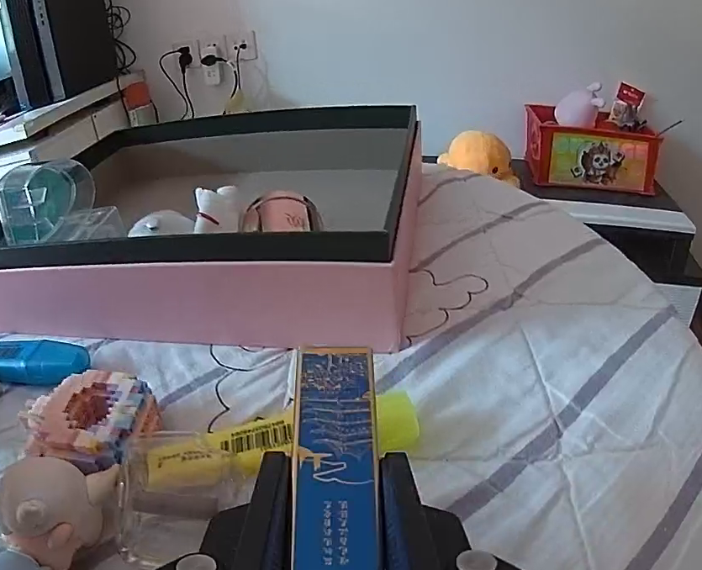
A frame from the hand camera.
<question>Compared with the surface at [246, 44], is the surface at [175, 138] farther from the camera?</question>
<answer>no</answer>
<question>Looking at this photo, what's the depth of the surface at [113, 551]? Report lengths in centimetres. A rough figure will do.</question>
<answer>15 centimetres</answer>
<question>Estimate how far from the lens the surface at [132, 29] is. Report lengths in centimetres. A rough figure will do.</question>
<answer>133 centimetres</answer>
